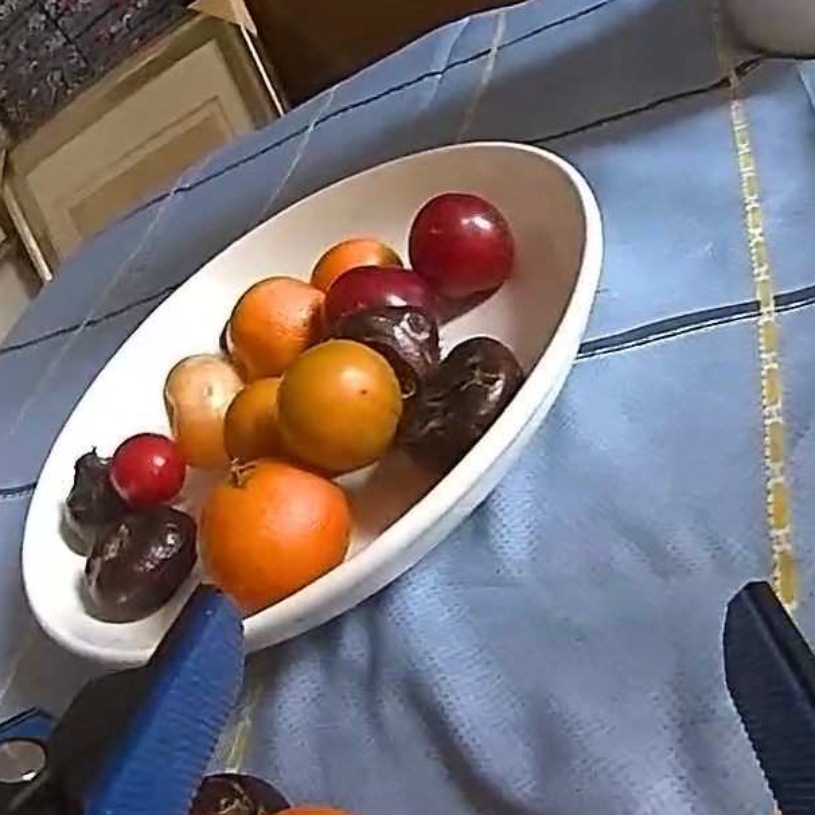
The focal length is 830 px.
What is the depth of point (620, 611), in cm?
19.6
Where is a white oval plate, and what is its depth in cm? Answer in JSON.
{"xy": [545, 270], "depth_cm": 28.8}
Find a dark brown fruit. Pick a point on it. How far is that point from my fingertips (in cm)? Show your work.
Where the fingertips would meet: at (495, 610), depth ≈ 12.9 cm
Dark brown fruit: at (478, 379), depth ≈ 22.5 cm
Ahead = object depth − fingertip depth = 22.5 − 12.9 = 9.6 cm
Right of the fingertips ≈ -0.4 cm
Down from the fingertips ≈ -3.7 cm
Total distance = √(ahead² + right² + down²) = √(9.6² + (-0.4)² + (-3.7)²) = 10.3 cm
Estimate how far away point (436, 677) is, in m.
0.20
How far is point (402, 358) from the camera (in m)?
0.25
